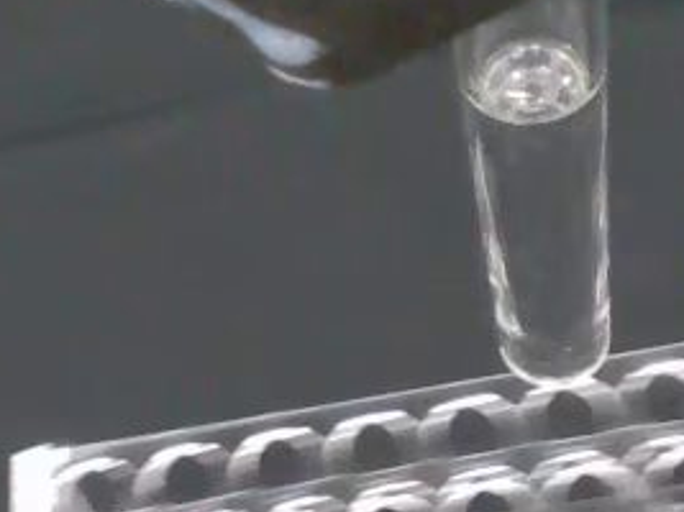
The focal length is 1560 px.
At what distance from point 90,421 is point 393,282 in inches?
4.12

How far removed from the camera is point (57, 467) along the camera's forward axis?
385 mm

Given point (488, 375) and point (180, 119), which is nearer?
point (488, 375)

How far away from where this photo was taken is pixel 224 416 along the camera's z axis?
1.559 ft

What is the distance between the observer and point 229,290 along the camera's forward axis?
0.506 metres

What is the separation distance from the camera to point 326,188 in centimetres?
52.6

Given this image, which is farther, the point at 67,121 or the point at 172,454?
the point at 67,121

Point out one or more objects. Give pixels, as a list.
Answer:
- tube (544,206)

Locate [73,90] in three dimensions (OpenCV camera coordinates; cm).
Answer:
(-9.9, -6.1, 57.7)

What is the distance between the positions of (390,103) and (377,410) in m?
0.139

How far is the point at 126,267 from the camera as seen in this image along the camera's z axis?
20.43 inches

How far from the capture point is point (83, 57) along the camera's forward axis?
0.588m

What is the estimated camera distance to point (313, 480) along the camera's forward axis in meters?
0.419

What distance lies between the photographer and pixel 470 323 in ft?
1.579

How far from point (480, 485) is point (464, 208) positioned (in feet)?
0.404

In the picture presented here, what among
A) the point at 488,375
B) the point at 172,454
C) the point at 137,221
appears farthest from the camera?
the point at 137,221

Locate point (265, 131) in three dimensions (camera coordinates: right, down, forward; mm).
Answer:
(-27, -43, 547)

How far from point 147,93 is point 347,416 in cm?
18.4
